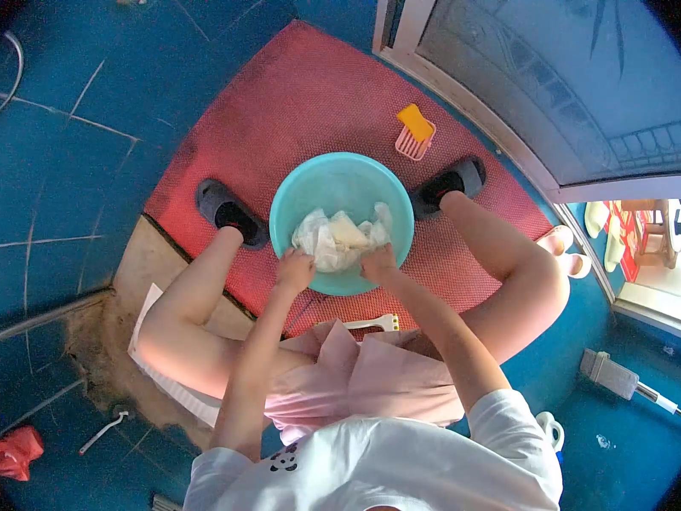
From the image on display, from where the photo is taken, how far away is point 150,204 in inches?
27.01

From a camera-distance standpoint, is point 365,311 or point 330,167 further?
point 365,311

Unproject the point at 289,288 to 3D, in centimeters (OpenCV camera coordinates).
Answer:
(-9.7, 6.4, 49.3)

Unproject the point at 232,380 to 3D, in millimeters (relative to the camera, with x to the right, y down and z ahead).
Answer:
(-162, 187, 337)

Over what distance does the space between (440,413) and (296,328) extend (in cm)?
48.3

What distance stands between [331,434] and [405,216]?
0.480 meters

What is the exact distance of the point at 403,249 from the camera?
0.606 m

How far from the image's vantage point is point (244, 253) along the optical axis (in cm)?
71.5

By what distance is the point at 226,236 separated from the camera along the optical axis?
57.9 centimetres

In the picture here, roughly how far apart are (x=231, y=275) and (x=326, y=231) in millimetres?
316

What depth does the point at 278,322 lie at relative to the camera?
1.455 feet

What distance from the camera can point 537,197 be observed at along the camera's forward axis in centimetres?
66.2

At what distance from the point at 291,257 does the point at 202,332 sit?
244mm

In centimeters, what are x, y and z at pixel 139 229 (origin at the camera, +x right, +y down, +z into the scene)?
(-68.0, -9.3, 69.3)

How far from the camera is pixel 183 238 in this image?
701 mm

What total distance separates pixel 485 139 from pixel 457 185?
201 mm

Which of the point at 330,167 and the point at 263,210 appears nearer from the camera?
the point at 330,167

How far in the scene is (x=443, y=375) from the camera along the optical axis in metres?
0.393

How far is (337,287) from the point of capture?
0.590 metres

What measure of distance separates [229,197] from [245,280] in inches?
9.67
